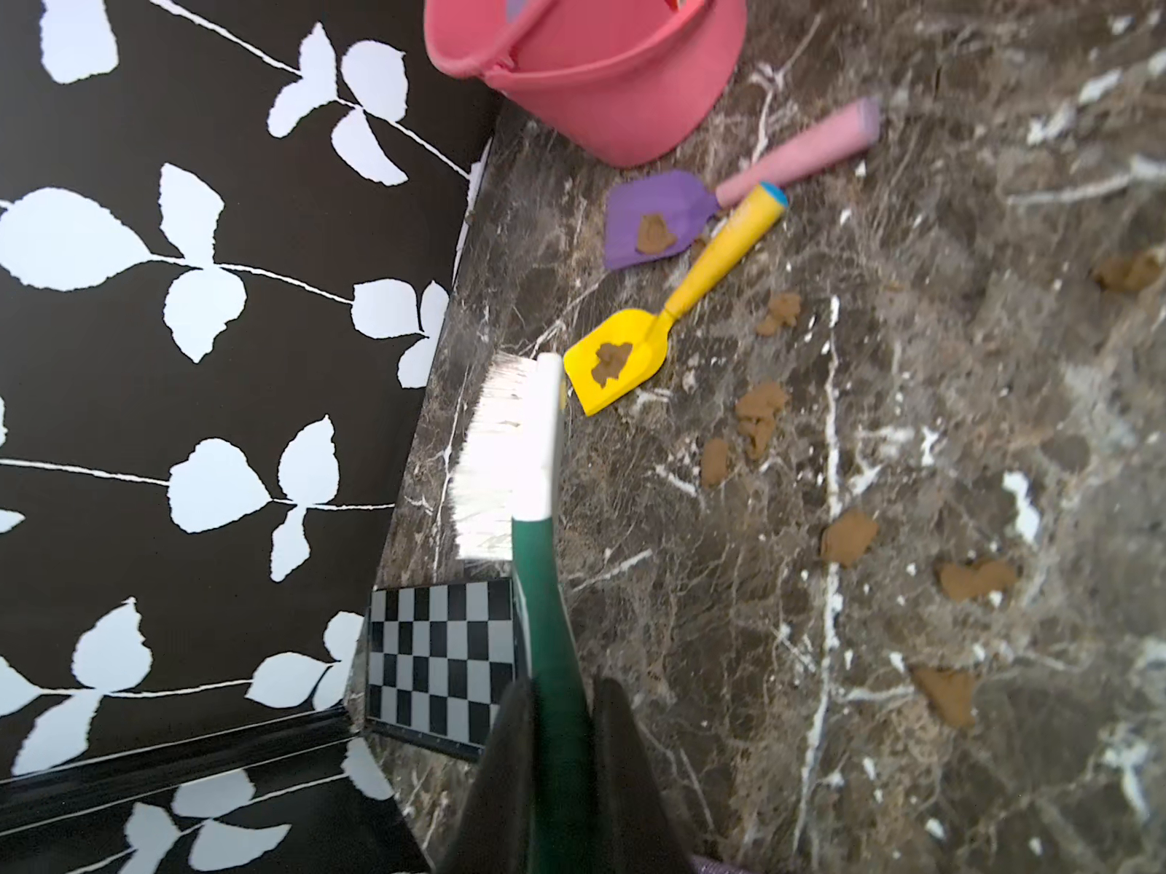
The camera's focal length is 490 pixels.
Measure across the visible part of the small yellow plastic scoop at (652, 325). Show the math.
True size ~ 19.5 cm
Endpoints: (575, 392), (783, 213)
Size in the image = sqrt((783 - 575)**2 + (392 - 213)**2) = 274 px
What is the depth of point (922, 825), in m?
0.24
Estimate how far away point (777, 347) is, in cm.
32.6
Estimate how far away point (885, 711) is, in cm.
25.5
